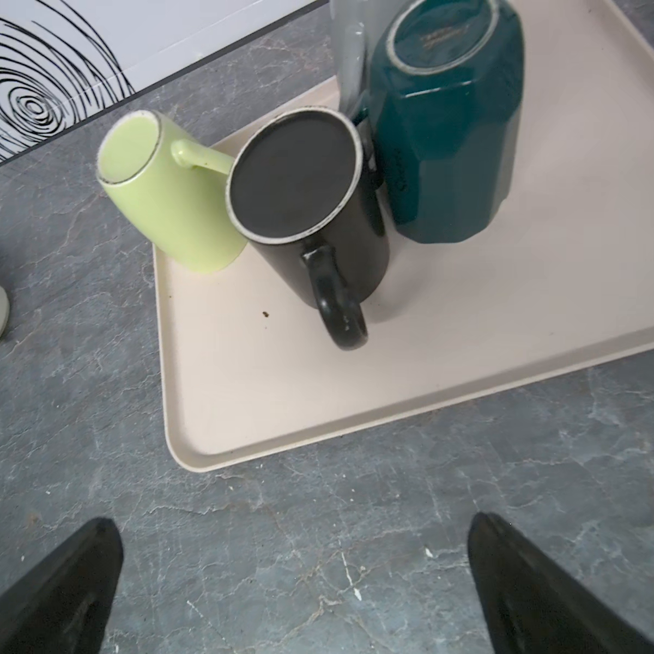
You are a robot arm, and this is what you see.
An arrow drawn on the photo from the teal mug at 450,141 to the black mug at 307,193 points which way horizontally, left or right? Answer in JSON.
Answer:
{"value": "left"}
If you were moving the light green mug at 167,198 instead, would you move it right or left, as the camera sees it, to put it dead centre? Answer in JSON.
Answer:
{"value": "right"}
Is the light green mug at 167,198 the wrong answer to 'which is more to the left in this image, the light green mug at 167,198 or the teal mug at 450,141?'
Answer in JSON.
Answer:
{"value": "no"}
